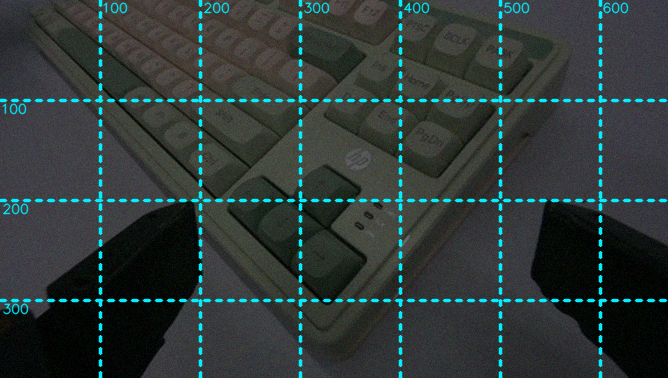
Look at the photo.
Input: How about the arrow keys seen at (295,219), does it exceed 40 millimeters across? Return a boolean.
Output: False
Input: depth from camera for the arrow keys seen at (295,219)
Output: 118 millimeters
